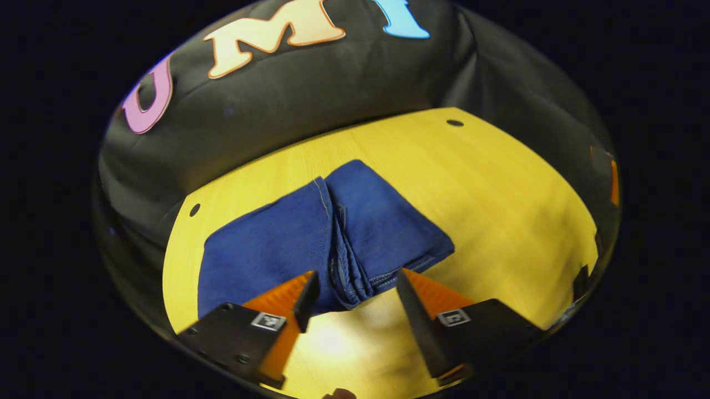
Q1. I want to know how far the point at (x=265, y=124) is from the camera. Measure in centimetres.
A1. Around 35.3cm.

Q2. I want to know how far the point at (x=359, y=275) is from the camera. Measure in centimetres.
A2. Around 19.9cm.

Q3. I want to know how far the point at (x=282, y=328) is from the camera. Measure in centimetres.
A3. Around 5.8cm.

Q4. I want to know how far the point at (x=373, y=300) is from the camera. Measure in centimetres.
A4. Around 18.9cm.

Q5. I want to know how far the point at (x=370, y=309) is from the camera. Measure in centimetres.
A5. Around 18.2cm.

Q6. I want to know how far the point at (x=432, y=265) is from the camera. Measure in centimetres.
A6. Around 20.6cm.

